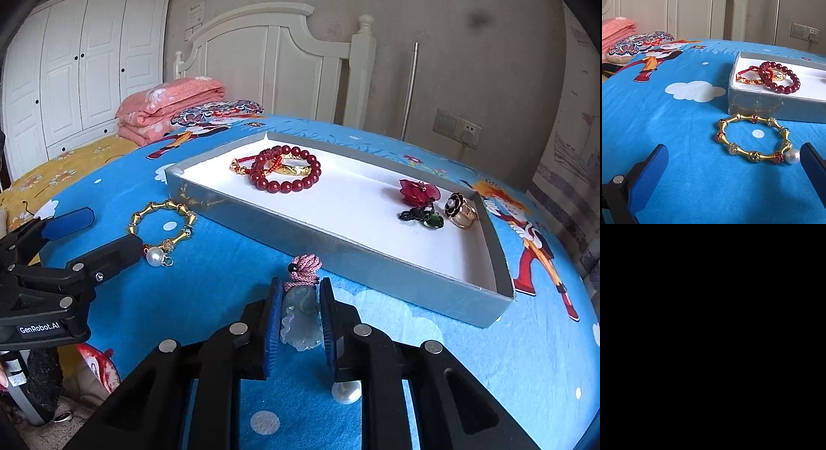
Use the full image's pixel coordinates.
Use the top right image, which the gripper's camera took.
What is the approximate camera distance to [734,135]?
0.154 metres

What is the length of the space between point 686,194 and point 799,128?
0.434 ft

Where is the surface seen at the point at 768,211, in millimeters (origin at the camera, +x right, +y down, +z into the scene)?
(35, 69, 90)

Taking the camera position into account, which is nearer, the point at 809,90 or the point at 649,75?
the point at 809,90

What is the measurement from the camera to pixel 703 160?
12.9cm

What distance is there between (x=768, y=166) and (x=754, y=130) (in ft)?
0.151

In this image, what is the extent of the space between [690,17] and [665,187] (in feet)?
3.174

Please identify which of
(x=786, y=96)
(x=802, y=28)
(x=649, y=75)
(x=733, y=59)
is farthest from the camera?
(x=802, y=28)

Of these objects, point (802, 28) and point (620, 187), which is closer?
point (620, 187)

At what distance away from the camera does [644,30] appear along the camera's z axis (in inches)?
38.83

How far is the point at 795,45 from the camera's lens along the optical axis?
0.761 m

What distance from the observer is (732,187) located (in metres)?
0.108

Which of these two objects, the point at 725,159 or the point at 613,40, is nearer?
the point at 725,159

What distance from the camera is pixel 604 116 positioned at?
0.172 m

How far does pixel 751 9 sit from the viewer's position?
73.8cm

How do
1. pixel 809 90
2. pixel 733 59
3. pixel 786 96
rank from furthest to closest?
pixel 733 59, pixel 809 90, pixel 786 96

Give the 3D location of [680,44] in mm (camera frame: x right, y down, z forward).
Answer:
(-105, -200, 446)

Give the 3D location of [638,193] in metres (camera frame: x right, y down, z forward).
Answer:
(-0.042, 0.044, 0.071)

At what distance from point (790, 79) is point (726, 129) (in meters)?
0.175

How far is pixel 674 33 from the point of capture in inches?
36.55

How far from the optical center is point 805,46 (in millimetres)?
736

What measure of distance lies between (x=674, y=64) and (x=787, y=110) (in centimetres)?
24.4

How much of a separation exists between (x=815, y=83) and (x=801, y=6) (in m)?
0.695
